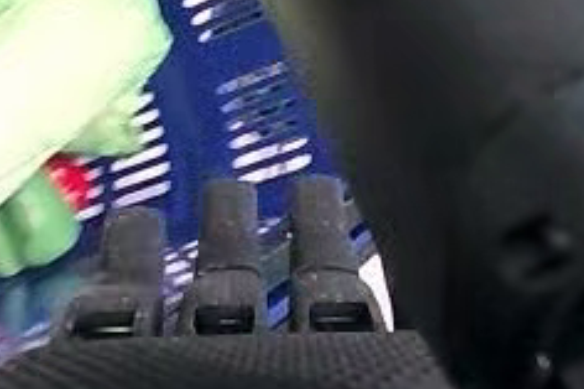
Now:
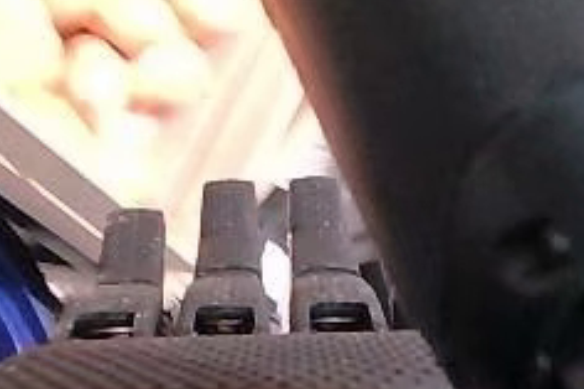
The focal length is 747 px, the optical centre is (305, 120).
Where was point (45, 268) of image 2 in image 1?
out of view
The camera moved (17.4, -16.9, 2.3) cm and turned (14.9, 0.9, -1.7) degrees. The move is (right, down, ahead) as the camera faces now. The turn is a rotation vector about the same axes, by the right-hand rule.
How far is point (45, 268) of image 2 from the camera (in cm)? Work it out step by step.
Same point in image 1: out of view, so can't triangulate
Depth by eye ≈ 53.9 cm
